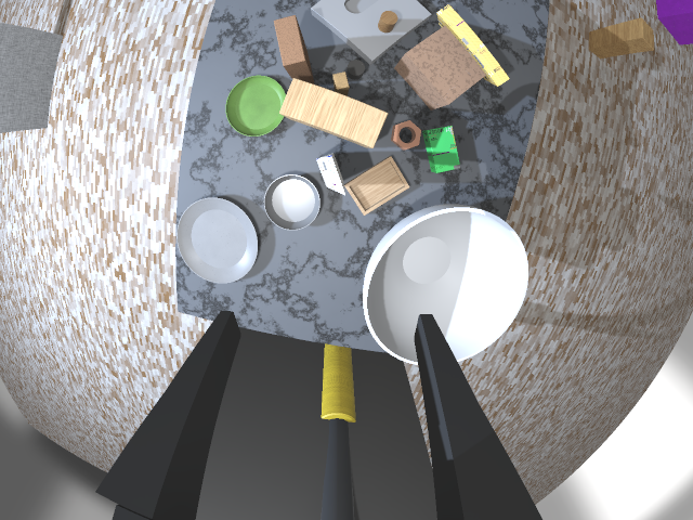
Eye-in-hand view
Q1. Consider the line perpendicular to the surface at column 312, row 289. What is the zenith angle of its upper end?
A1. About 0 deg

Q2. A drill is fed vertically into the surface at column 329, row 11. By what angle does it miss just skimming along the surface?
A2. About 90 deg

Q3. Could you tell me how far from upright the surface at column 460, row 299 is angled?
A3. About 41 deg

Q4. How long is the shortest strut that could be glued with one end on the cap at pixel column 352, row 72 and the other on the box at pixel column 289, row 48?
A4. About 1.9 in

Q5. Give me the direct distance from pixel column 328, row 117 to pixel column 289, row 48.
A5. About 3.7 in

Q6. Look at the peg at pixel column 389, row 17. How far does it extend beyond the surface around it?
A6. About 1.3 in

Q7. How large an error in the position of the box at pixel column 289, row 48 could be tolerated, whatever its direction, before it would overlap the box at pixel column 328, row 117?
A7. About 0.2 in

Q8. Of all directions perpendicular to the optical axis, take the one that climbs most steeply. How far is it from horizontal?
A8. About 22 deg

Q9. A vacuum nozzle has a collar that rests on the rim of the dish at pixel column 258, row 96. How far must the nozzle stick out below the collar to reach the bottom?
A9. About 0.5 in

